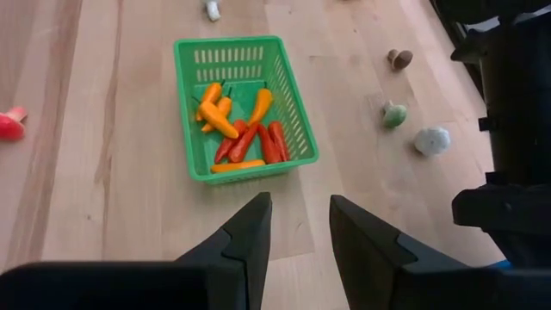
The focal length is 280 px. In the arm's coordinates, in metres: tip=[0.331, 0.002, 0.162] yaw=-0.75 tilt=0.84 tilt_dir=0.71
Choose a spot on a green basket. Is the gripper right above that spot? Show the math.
Green basket: at (245, 61)
Where the gripper would land: (267, 260)
Offset right in the image ≈ -0.032 m
Offset up in the image ≈ 0.206 m
Image right, in the arm's axes = (cos(yaw), sin(yaw)) = (cos(-0.75), sin(-0.75)) = (0.732, -0.682)
Image up, in the arm's axes = (-sin(yaw), cos(yaw)) = (0.682, 0.732)
Move = offset right × image right + offset up × image up = -0.032 × (0.732, -0.682) + 0.206 × (0.682, 0.732) = (0.117, 0.173) m
Target = tip + move = (0.331, 0.002) + (0.117, 0.173) = (0.448, 0.175) m
Distance to move = √(0.117² + 0.173²) = 0.209 m
Lined up (within 0.02 m)? 0.209 ≥ 0.02, so no
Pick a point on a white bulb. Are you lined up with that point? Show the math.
White bulb: at (433, 140)
Where the gripper would land: (267, 260)
Offset right in the image ≈ 0.189 m
Offset up in the image ≈ 0.131 m
Image right, in the arm's axes = (cos(yaw), sin(yaw)) = (cos(-0.75), sin(-0.75)) = (0.732, -0.682)
Image up, in the arm's axes = (-sin(yaw), cos(yaw)) = (0.682, 0.732)
Move = offset right × image right + offset up × image up = 0.189 × (0.732, -0.682) + 0.131 × (0.682, 0.732) = (0.228, -0.033) m
Target = tip + move = (0.331, 0.002) + (0.228, -0.033) = (0.559, -0.031) m
Distance to move = √(0.228² + (-0.033)²) = 0.230 m
Lined up (within 0.02 m)? 0.230 ≥ 0.02, so no
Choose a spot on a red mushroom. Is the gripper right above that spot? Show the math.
Red mushroom: at (12, 128)
Where the gripper would land: (267, 260)
Offset right in the image ≈ -0.238 m
Offset up in the image ≈ 0.105 m
Image right, in the arm's axes = (cos(yaw), sin(yaw)) = (cos(-0.75), sin(-0.75)) = (0.732, -0.682)
Image up, in the arm's axes = (-sin(yaw), cos(yaw)) = (0.682, 0.732)
Move = offset right × image right + offset up × image up = -0.238 × (0.732, -0.682) + 0.105 × (0.682, 0.732) = (-0.103, 0.239) m
Target = tip + move = (0.331, 0.002) + (-0.103, 0.239) = (0.228, 0.241) m
Distance to move = √((-0.103)² + 0.239²) = 0.260 m
Lined up (within 0.02 m)? 0.260 ≥ 0.02, so no
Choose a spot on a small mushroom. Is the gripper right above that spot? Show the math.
Small mushroom: at (394, 111)
Where the gripper would land: (267, 260)
Offset right in the image ≈ 0.147 m
Offset up in the image ≈ 0.167 m
Image right, in the arm's axes = (cos(yaw), sin(yaw)) = (cos(-0.75), sin(-0.75)) = (0.732, -0.682)
Image up, in the arm's axes = (-sin(yaw), cos(yaw)) = (0.682, 0.732)
Move = offset right × image right + offset up × image up = 0.147 × (0.732, -0.682) + 0.167 × (0.682, 0.732) = (0.221, 0.022) m
Target = tip + move = (0.331, 0.002) + (0.221, 0.022) = (0.552, 0.024) m
Distance to move = √(0.221² + 0.022²) = 0.222 m
Lined up (within 0.02 m)? 0.222 ≥ 0.02, so no
